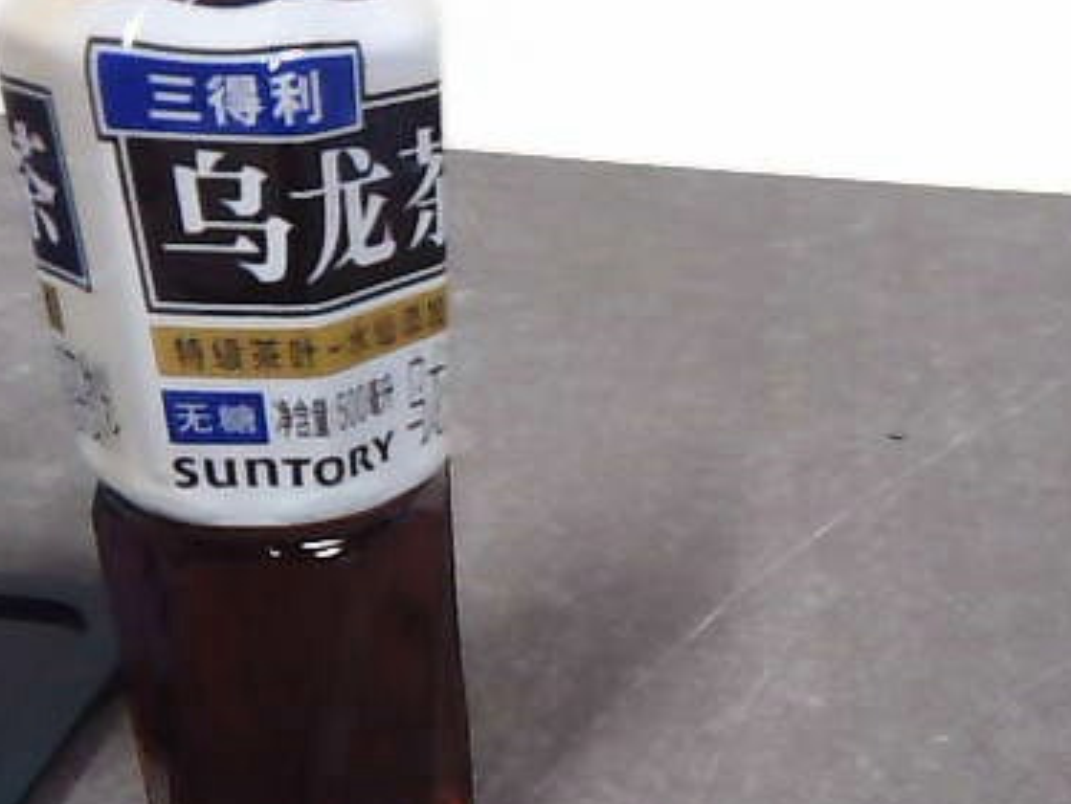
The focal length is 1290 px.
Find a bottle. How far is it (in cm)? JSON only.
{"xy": [219, 64], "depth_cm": 16.1}
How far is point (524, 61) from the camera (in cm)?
66.3
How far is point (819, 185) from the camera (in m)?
0.67
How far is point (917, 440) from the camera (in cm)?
44.4
